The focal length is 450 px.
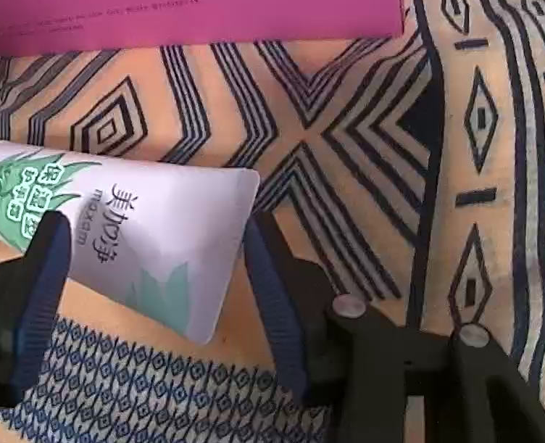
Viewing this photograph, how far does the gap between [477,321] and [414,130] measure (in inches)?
2.99

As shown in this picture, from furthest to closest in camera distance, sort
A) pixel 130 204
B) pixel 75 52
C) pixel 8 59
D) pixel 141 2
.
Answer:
pixel 8 59 → pixel 75 52 → pixel 141 2 → pixel 130 204

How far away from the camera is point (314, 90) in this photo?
18.4 centimetres

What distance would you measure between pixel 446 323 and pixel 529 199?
0.052 meters

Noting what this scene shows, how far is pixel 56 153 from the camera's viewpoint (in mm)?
146

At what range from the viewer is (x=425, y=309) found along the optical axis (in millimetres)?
137

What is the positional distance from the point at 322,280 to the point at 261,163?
8.9 cm

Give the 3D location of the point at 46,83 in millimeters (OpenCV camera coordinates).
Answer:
(-139, -83, 241)

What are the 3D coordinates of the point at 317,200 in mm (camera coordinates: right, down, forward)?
(17, -7, 165)

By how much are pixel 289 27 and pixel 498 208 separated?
12.6cm

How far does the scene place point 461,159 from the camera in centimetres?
15.5

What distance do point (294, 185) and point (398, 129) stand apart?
0.046 m

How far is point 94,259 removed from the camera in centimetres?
12.8

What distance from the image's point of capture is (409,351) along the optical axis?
0.270ft

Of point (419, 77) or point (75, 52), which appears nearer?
point (419, 77)

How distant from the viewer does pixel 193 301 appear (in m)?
0.124

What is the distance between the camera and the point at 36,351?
7.6cm

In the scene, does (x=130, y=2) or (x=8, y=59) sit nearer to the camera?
(x=130, y=2)

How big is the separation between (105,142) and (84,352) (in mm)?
105

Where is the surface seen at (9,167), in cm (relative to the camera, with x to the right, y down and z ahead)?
(-9.3, -1.6, 13.9)

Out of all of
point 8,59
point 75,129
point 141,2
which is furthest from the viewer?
point 8,59

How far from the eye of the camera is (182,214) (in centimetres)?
12.5
